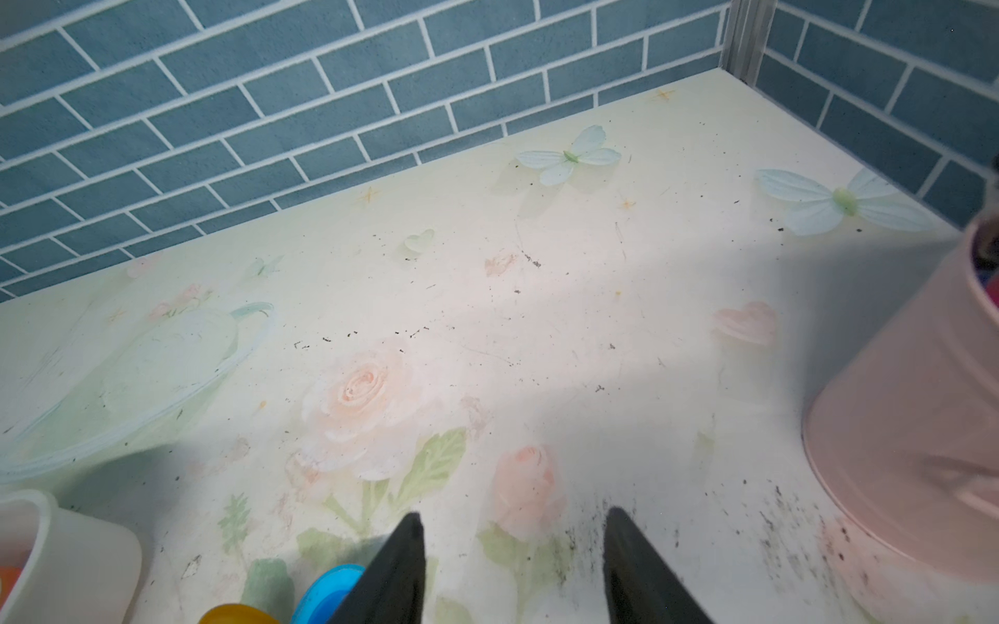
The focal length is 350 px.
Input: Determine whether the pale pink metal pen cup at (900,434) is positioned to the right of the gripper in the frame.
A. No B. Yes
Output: B
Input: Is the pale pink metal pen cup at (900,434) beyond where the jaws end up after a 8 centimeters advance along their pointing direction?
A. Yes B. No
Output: B
